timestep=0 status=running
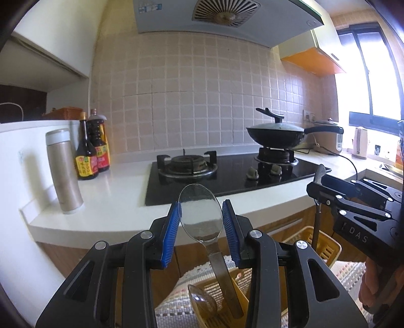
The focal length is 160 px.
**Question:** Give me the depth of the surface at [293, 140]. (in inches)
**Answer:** The camera is 21.5 in from the surface at [293, 140].

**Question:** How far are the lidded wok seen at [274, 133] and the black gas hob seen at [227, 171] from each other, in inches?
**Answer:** I get 9.7 in.

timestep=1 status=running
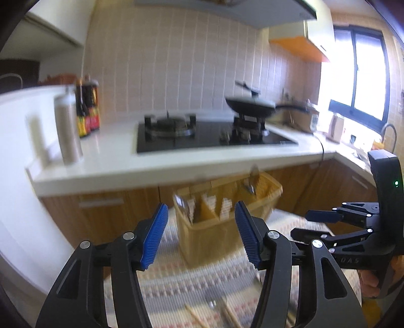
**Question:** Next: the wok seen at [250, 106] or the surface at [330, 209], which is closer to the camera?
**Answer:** It's the wok seen at [250, 106].

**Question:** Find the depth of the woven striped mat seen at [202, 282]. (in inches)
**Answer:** Maybe 9.0 in.

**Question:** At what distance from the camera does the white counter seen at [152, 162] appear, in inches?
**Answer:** That's 15.2 in.

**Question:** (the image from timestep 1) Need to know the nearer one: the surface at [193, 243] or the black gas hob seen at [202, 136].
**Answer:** Closer: the surface at [193, 243]

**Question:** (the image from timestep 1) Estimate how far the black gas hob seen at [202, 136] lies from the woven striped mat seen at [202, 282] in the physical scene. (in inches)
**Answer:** roughly 19.5 in

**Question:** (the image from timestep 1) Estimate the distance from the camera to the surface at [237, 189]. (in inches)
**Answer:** 11.4 in or so.

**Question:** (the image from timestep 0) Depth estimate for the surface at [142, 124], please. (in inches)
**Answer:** I'd say 29.4 in.

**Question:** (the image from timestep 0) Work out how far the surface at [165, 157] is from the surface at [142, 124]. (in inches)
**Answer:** Estimated: 12.3 in.

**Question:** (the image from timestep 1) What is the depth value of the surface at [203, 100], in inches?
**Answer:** It's about 36.0 in away.

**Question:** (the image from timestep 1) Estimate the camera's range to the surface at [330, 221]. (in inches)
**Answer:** I'd estimate 6.2 in.

